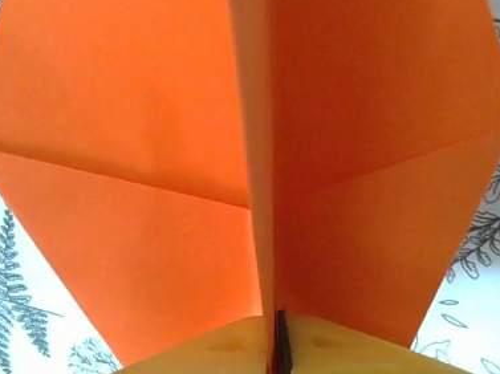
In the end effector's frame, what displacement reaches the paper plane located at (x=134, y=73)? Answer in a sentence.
Relative to the jaws and in their own frame, the paper plane located at (x=134, y=73) is 22 mm left, 47 mm up and 8 mm forward.
